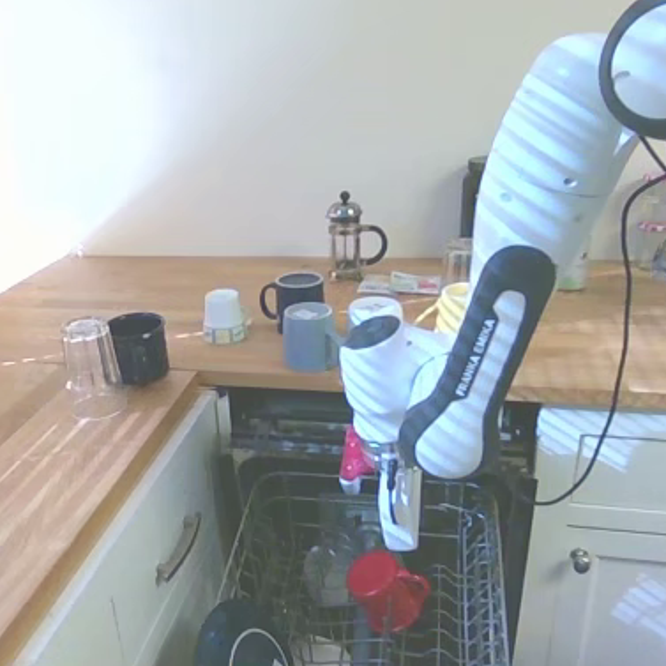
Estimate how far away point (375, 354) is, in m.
0.763
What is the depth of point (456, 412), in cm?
67.3
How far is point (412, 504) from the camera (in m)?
0.839
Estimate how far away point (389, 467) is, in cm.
82.4
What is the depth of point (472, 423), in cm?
67.2
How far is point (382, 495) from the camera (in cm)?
81.3
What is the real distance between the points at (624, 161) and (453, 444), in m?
0.289
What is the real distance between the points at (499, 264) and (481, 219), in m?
0.053
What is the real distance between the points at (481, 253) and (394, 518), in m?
0.327
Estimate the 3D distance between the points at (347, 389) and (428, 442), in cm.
13.8
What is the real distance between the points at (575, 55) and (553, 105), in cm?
3.8
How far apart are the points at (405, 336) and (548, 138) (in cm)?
26.2
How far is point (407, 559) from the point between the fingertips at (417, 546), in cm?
6.4
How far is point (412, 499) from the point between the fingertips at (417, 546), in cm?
14.4
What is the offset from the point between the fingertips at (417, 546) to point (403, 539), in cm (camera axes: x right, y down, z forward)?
-5.1, -4.7, -13.9
